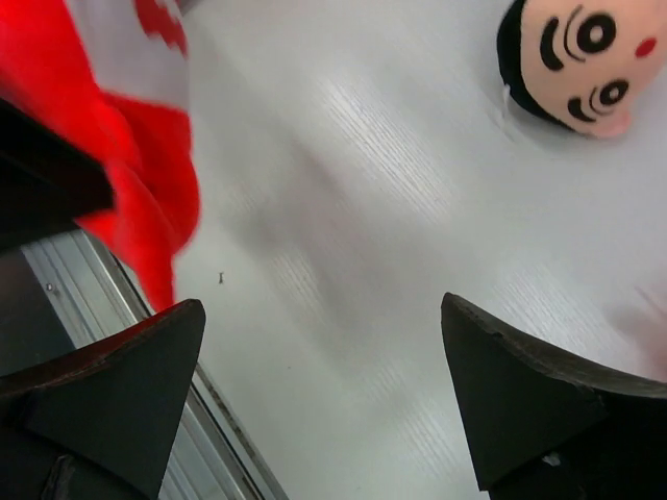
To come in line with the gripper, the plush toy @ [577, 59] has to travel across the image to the left.
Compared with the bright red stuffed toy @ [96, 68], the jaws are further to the right in the image.
